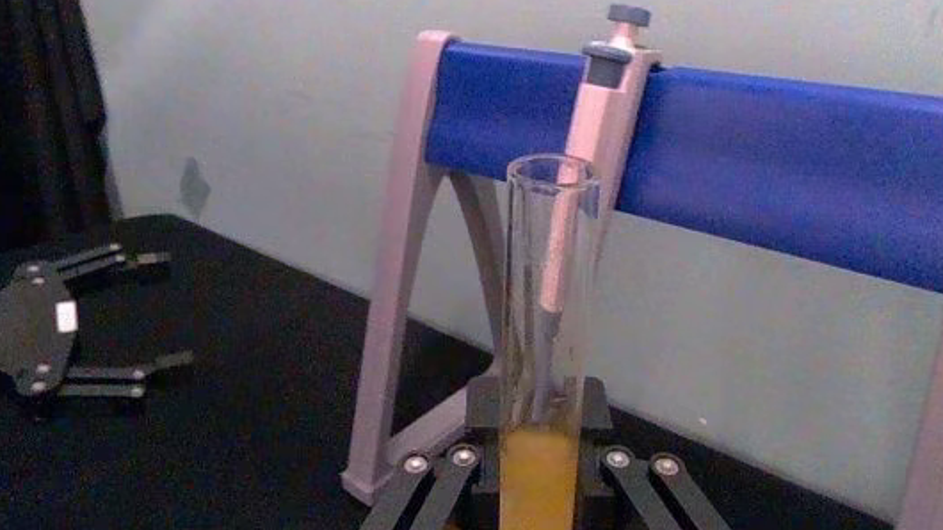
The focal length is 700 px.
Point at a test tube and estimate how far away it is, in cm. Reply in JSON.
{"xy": [556, 203], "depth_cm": 11.5}
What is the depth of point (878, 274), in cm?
25.6
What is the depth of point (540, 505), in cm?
13.8
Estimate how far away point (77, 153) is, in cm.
90.4
